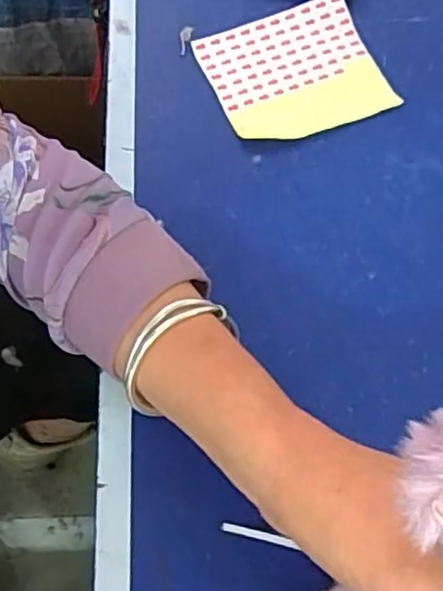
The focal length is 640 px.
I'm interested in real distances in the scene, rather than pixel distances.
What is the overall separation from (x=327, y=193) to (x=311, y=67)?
103mm

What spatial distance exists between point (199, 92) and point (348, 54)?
118mm

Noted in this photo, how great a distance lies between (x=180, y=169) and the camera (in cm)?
42.2

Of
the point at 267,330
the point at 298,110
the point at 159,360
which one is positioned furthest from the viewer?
the point at 298,110

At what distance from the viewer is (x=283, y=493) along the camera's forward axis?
0.903 ft

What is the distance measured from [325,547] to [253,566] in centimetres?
11.1

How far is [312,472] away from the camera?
27.4 cm

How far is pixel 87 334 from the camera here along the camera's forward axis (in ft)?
1.12

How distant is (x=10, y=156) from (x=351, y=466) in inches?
8.97

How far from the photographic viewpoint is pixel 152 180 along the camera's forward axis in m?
0.42

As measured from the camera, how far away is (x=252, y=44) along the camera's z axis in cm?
46.6

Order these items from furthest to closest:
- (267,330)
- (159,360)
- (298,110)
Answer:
(298,110) > (267,330) > (159,360)

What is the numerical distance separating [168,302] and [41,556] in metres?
0.64

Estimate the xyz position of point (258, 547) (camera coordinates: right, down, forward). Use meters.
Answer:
(0.017, 0.136, 0.367)

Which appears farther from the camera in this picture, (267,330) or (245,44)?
(245,44)

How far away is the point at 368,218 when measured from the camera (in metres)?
0.44

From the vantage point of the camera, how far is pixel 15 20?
0.61m

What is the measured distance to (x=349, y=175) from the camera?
0.45m

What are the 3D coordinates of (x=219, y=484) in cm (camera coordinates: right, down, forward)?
(-0.3, 10.6, 37.5)

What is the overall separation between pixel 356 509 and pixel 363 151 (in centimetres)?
26.9

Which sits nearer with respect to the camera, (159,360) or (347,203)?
(159,360)

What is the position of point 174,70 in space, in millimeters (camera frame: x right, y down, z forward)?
(-35, -162, 449)

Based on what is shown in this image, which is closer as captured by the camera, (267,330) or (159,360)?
(159,360)
